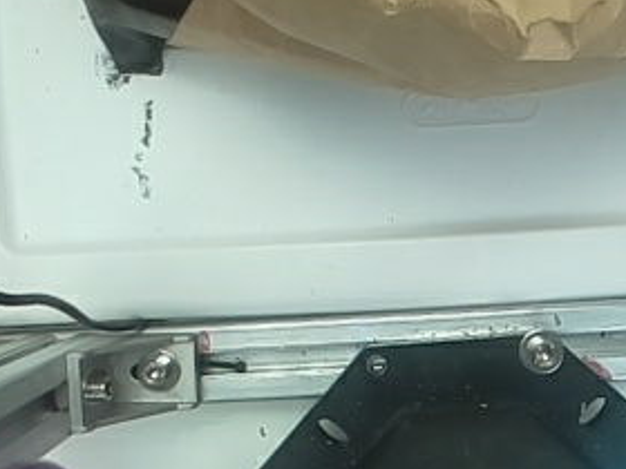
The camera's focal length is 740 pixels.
Range to the point at (488, 144)?
Answer: 27.6 centimeters
In three-dimensional space, how far apart are the point at (162, 161) and the bench located at (515, 186)?
Answer: 13.5 centimeters
Is the camera more than 20 centimeters away from the point at (484, 233)? (yes/no)
Answer: Yes
Give the depth of the bench located at (515, 186) relative to the camera.
Answer: 27.4 centimeters
